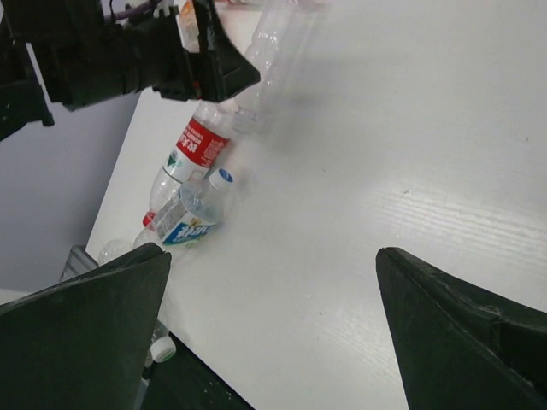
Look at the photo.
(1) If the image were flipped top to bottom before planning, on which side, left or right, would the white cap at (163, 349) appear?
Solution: left
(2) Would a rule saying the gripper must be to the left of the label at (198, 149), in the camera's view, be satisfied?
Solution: no
